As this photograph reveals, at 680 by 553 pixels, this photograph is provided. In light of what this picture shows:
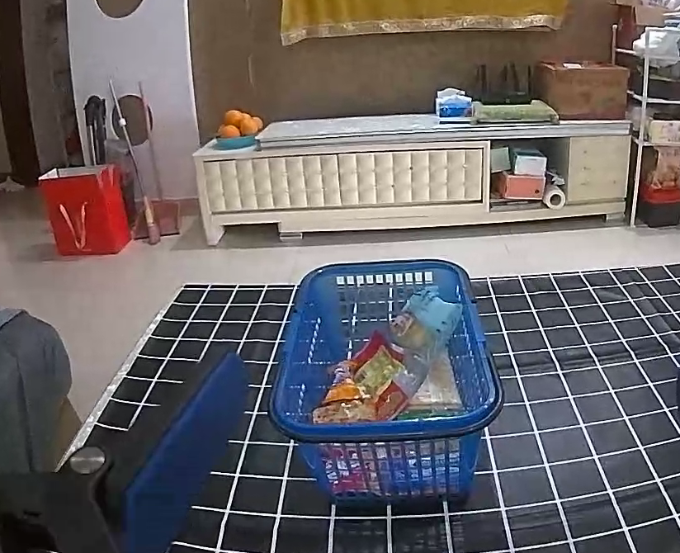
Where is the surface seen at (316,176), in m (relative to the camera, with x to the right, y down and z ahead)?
(-0.095, -0.378, 1.915)

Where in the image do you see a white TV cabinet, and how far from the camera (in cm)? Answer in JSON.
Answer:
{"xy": [411, 177], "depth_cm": 188.3}

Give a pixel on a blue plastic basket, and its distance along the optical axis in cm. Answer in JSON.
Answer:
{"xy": [386, 441], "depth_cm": 36.1}

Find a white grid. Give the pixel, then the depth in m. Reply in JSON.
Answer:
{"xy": [617, 391], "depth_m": 0.514}

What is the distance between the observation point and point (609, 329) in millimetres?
616

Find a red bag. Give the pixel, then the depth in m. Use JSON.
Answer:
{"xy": [85, 210], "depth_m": 2.002}

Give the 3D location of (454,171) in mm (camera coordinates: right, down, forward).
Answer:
(430, -398, 1855)

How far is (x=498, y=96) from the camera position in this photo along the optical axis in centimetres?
193.3

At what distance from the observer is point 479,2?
176.9cm

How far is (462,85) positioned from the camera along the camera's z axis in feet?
6.549

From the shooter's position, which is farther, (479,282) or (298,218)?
(298,218)

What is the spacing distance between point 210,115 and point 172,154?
27.3 cm

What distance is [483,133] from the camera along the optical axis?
69.28 inches

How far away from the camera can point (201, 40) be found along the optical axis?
6.777ft

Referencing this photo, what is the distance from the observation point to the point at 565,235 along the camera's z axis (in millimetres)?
1832

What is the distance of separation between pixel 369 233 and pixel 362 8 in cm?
92.0

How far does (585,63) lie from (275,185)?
138.7cm

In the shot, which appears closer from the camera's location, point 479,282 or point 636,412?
point 636,412

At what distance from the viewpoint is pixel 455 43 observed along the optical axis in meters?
1.916

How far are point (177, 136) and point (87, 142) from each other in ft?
1.572
